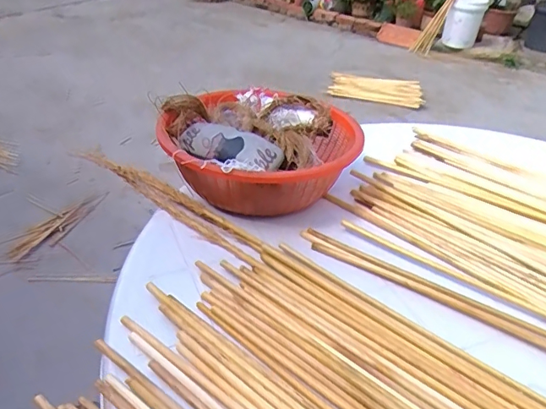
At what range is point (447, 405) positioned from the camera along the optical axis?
40.6cm

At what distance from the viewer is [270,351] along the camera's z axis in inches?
17.27

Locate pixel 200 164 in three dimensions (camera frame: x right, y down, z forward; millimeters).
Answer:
(-82, -45, 542)

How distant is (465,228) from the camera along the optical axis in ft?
2.020

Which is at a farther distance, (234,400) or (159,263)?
(159,263)

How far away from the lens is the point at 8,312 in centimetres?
131.0

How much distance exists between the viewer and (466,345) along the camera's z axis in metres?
0.469

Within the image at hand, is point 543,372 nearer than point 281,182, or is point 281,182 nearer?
point 543,372

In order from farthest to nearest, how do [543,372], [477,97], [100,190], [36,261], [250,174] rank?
[477,97] > [100,190] > [36,261] > [250,174] > [543,372]

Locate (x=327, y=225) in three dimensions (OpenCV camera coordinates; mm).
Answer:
(69, 26, 604)

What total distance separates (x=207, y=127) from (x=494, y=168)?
1.475 feet

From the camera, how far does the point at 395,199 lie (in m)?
0.656

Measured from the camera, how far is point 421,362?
437mm

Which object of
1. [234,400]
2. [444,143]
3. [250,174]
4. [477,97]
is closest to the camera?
[234,400]

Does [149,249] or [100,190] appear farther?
[100,190]

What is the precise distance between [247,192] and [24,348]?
98.6 centimetres

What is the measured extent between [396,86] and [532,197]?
1.908 meters

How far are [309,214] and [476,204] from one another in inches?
9.46

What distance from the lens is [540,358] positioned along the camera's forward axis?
45.6cm

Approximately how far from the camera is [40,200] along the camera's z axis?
1.846 meters

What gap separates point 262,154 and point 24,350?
3.326 feet

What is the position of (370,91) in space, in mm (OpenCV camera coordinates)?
(497, -575, 2443)

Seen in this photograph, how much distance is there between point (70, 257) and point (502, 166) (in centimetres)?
135.1
